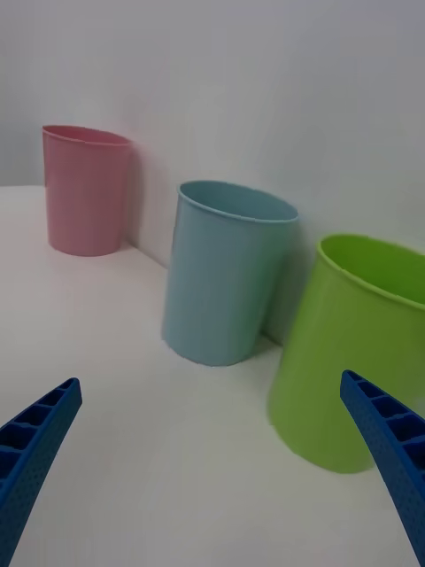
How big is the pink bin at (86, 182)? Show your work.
Physical span ≈ 26.0 cm
Opposite edges: (87, 128), (87, 255)
Span in pixels = 255 - 128 = 127 px
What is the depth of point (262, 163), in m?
0.509
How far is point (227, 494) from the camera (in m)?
0.338
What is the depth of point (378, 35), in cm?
37.2
